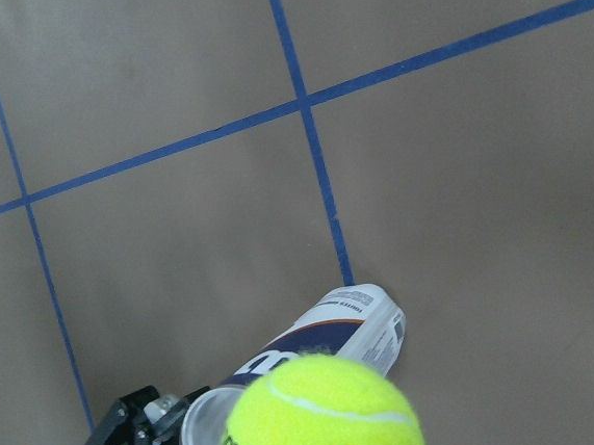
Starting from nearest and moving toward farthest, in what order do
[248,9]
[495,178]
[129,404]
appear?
[129,404]
[495,178]
[248,9]

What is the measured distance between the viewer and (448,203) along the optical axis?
0.376m

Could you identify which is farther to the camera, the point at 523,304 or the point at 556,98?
the point at 523,304

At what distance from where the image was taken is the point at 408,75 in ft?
1.225

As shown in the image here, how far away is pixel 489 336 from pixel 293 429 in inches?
11.32

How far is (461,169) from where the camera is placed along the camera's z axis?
1.208 ft

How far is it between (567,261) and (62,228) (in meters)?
0.524

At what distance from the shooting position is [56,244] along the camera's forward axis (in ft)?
1.901

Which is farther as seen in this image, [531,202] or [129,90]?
[129,90]

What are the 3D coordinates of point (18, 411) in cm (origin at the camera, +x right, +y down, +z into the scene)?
(-40.3, 27.3, 67.9)

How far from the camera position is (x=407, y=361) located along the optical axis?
41.2cm

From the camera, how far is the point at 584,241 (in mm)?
343

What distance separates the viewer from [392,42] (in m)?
0.374

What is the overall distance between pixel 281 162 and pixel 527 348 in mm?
250

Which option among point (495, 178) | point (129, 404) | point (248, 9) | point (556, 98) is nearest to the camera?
point (129, 404)

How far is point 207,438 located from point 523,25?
13.24 inches

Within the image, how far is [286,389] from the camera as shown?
15.1cm

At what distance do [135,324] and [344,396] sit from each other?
1.471 feet

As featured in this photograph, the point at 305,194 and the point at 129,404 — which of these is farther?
the point at 305,194

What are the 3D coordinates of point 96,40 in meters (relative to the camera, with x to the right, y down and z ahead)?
(-0.211, -0.192, 0.499)

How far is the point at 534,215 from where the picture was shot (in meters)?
0.353

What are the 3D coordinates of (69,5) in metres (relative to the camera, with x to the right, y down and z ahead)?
(-0.244, -0.232, 0.507)

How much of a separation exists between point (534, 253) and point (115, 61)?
1.409ft
